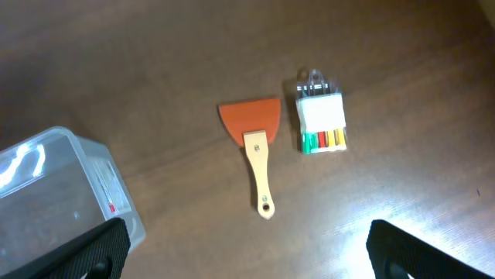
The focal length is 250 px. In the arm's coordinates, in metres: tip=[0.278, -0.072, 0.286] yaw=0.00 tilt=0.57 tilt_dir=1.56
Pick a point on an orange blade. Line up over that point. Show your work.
Orange blade: at (253, 115)
Where the gripper would land: (244, 188)
Offset right in the picture ≈ 0.013 m
Offset up in the picture ≈ 0.112 m
Picture right, in the arm's axes = (cos(yaw), sin(yaw)) = (cos(0.00), sin(0.00)) = (1.000, 0.000)
Picture up, in the arm's axes = (-sin(yaw), cos(yaw)) = (0.000, 1.000)
Move = offset right * picture right + offset up * picture up = 0.013 * (1.000, 0.000) + 0.112 * (0.000, 1.000) = (0.013, 0.112) m
New position = tip + move = (0.278, -0.072) + (0.013, 0.112) = (0.291, 0.040) m
Length of the move = sqrt(0.013^2 + 0.112^2) = 0.113 m
Already lined up (within 0.02 m)? 0.113 >= 0.02, so no
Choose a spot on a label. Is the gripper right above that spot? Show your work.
Label: at (119, 206)
Where the gripper would land: (244, 188)
Offset right in the picture ≈ -0.165 m
Offset up in the picture ≈ -0.023 m
Picture right, in the arm's axes = (cos(yaw), sin(yaw)) = (cos(0.00), sin(0.00)) = (1.000, 0.000)
Picture up, in the arm's axes = (-sin(yaw), cos(yaw)) = (0.000, 1.000)
Move = offset right * picture right + offset up * picture up = -0.165 * (1.000, 0.000) + (-0.023) * (0.000, 1.000) = (-0.165, -0.023) m
New position = tip + move = (0.278, -0.072) + (-0.165, -0.023) = (0.113, -0.095) m
Length of the move = sqrt((-0.165)^2 + (-0.023)^2) = 0.167 m
Lined up (within 0.02 m)? 0.167 >= 0.02, so no
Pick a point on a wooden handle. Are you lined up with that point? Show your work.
Wooden handle: at (255, 138)
Where the gripper would land: (244, 188)
Offset right in the picture ≈ 0.016 m
Offset up in the picture ≈ 0.075 m
Picture right, in the arm's axes = (cos(yaw), sin(yaw)) = (cos(0.00), sin(0.00)) = (1.000, 0.000)
Picture up, in the arm's axes = (-sin(yaw), cos(yaw)) = (0.000, 1.000)
Move = offset right * picture right + offset up * picture up = 0.016 * (1.000, 0.000) + 0.075 * (0.000, 1.000) = (0.016, 0.075) m
New position = tip + move = (0.278, -0.072) + (0.016, 0.075) = (0.294, 0.003) m
Length of the move = sqrt(0.016^2 + 0.075^2) = 0.077 m
Lined up (within 0.02 m)? 0.077 >= 0.02, so no
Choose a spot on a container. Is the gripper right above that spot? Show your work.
Container: at (64, 193)
Where the gripper would land: (244, 188)
Offset right in the picture ≈ -0.283 m
Offset up in the picture ≈ -0.011 m
Picture right, in the arm's axes = (cos(yaw), sin(yaw)) = (cos(0.00), sin(0.00)) = (1.000, 0.000)
Picture up, in the arm's axes = (-sin(yaw), cos(yaw)) = (0.000, 1.000)
Move = offset right * picture right + offset up * picture up = -0.283 * (1.000, 0.000) + (-0.011) * (0.000, 1.000) = (-0.283, -0.011) m
New position = tip + move = (0.278, -0.072) + (-0.283, -0.011) = (-0.005, -0.083) m
Length of the move = sqrt((-0.283)^2 + (-0.011)^2) = 0.283 m
Lined up (within 0.02 m)? 0.283 >= 0.02, so no
